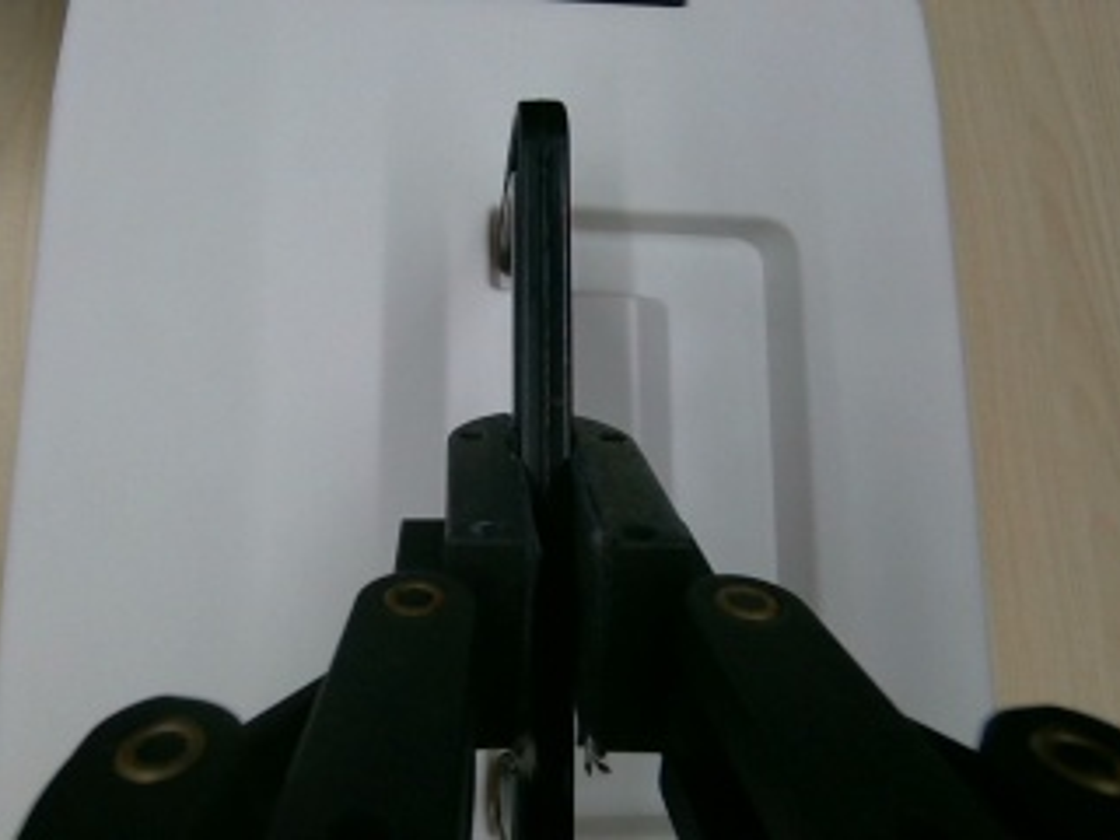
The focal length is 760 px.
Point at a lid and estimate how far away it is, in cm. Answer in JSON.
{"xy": [243, 351], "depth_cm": 11.6}
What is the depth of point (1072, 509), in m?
0.297
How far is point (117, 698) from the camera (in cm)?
10.0
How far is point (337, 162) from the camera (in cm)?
12.5
